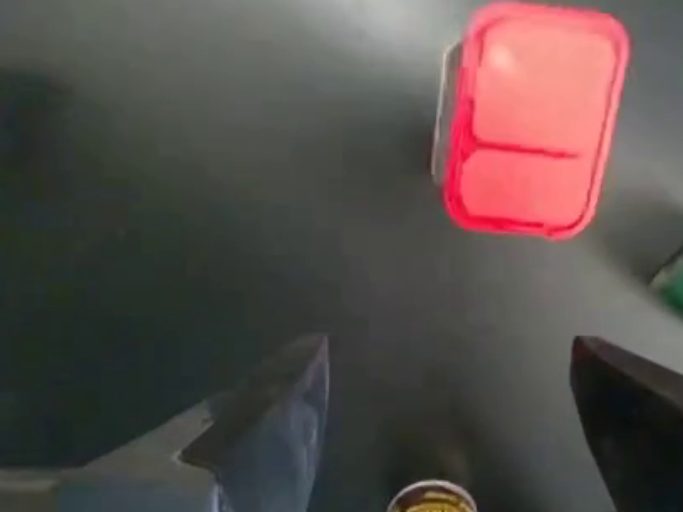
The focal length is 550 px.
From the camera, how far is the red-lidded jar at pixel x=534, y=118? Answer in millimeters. 138mm
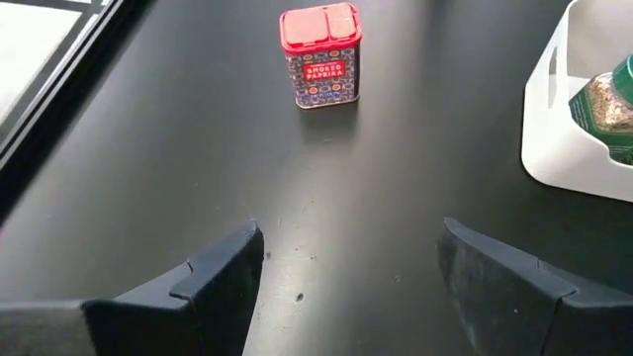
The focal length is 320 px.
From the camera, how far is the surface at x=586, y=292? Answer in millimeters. 60mm
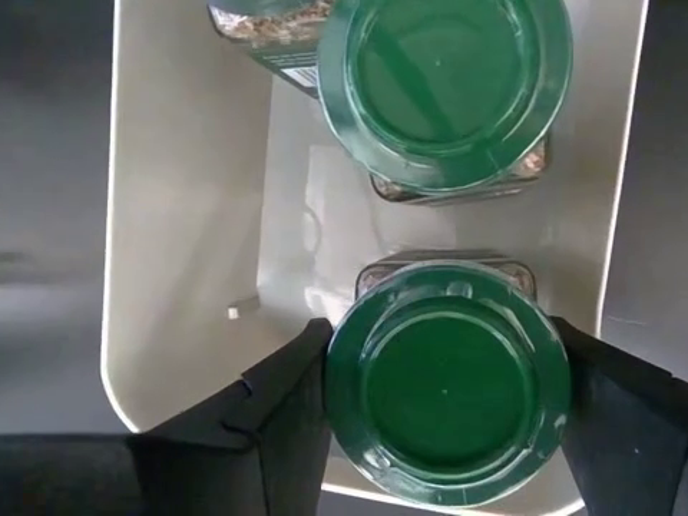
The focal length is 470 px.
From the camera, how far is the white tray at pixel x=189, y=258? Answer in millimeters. 162mm
